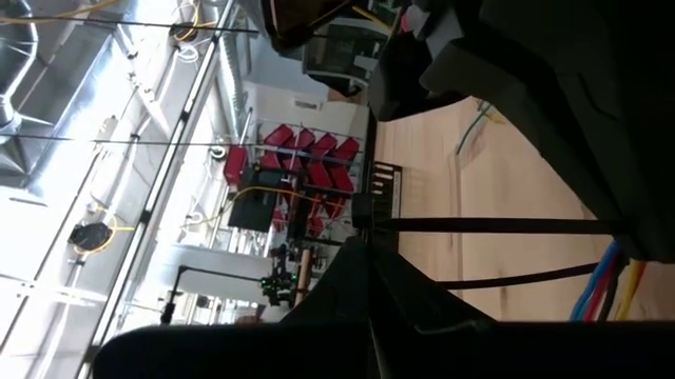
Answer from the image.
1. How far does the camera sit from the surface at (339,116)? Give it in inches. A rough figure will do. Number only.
161
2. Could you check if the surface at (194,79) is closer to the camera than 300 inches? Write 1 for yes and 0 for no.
1
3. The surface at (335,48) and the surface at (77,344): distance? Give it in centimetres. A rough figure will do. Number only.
312
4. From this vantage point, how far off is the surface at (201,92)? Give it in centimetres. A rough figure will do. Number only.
362
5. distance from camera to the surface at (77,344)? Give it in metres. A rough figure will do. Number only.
2.74
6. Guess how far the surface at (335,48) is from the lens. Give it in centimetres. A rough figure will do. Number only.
249
